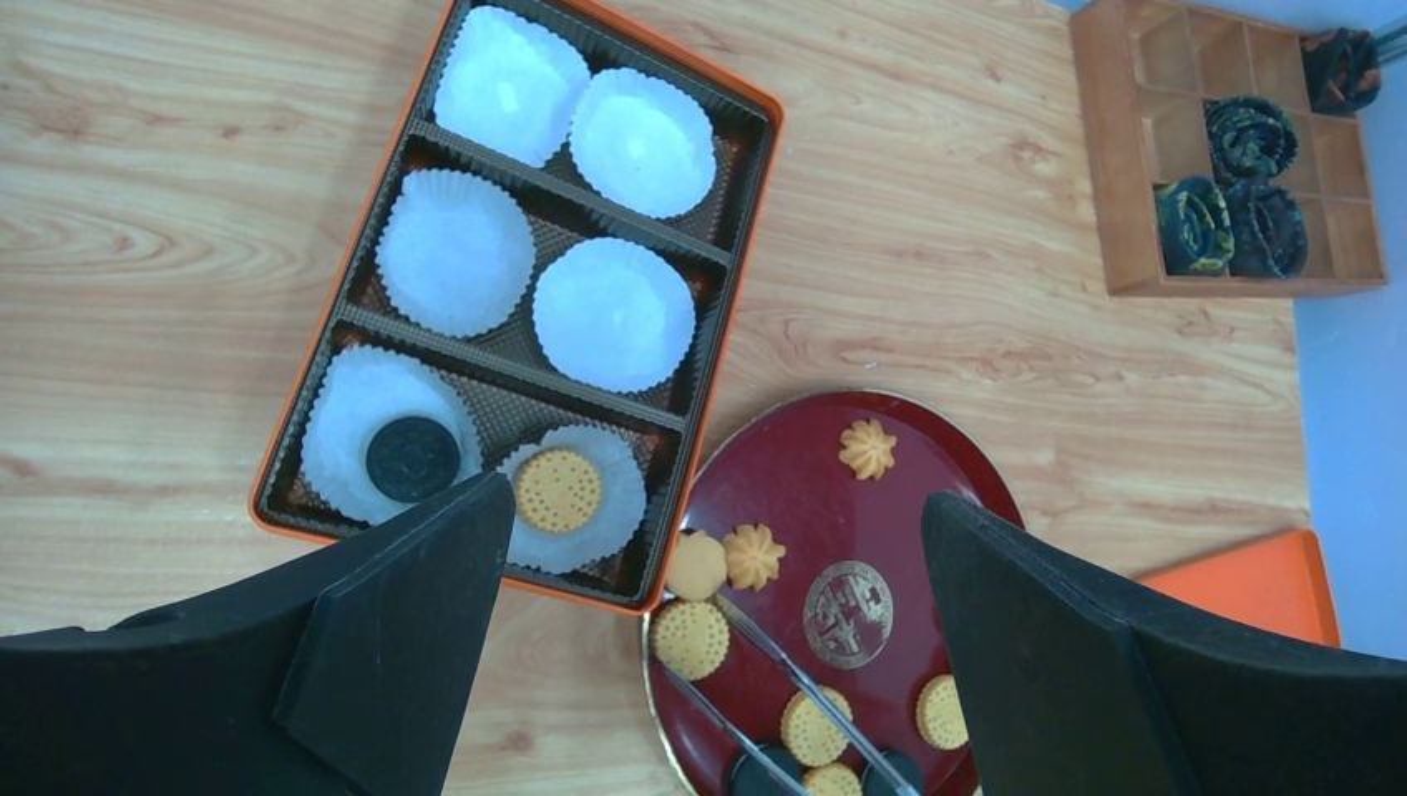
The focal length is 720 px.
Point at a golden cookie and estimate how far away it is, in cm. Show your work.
Pixel: (559, 480)
Opposite edges: (558, 448), (558, 533)
Span in the image = 533 - 448 = 85 px
Real span ~ 4.7 cm
Depth = focal length * real span / span in the image = 720 * 4.7 / 85 = 39.8 cm
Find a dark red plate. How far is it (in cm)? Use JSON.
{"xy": [847, 612], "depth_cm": 48.0}
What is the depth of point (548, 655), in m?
0.406
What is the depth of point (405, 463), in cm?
37.4
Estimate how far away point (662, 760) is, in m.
0.425
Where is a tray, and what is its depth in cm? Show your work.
Pixel: (525, 398)
Opposite edges: (350, 244), (724, 342)
Span in the image = sqrt((724 - 350)**2 + (342 - 244)**2) = 387 px
Real span ~ 20.0 cm
Depth = focal length * real span / span in the image = 720 * 20.0 / 387 = 37.2 cm
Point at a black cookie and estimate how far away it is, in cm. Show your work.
Pixel: (412, 451)
Opposite edges: (370, 479), (453, 437)
Span in the image = sqrt((453 - 370)**2 + (479 - 437)**2) = 93 px
Real span ~ 4.6 cm
Depth = focal length * real span / span in the image = 720 * 4.6 / 93 = 35.6 cm
